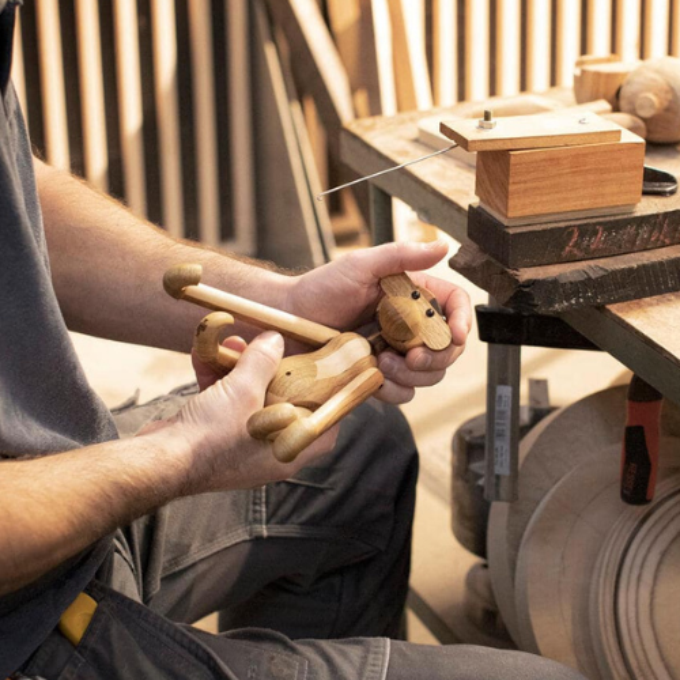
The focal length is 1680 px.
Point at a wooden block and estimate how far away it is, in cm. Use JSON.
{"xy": [532, 131], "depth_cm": 132.0}
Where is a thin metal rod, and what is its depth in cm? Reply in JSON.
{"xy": [384, 172], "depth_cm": 143.4}
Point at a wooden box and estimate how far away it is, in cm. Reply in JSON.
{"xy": [561, 180], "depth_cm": 132.4}
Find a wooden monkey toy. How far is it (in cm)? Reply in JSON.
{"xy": [321, 367], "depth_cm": 129.5}
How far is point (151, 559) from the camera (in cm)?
138.5
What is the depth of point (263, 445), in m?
1.255
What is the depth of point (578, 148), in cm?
131.6
